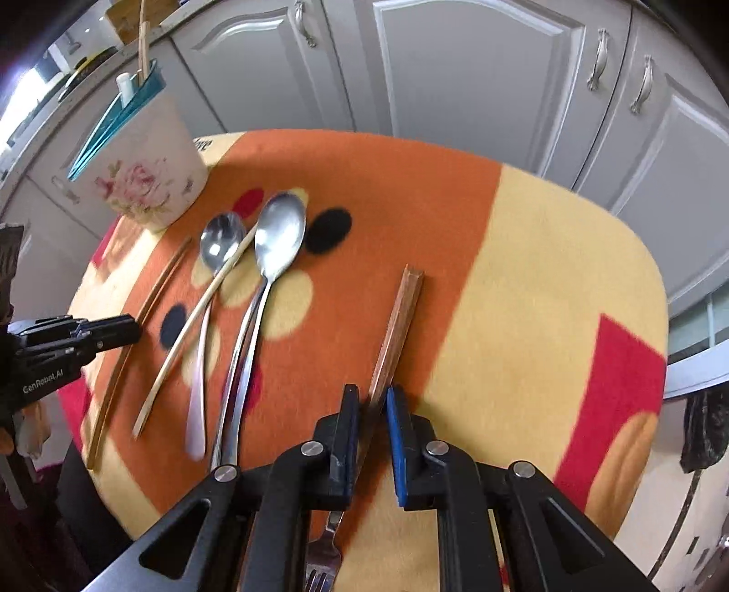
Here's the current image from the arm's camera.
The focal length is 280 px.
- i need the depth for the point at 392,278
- 148 millimetres or so.
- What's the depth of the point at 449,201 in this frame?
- It's roughly 160 millimetres from the lens.
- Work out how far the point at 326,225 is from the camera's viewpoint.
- Estimated at 168 millimetres.
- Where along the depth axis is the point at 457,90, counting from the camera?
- Maybe 309 millimetres.
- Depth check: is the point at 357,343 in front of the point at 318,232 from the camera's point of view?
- yes
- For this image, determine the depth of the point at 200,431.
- 136 millimetres, roughly.
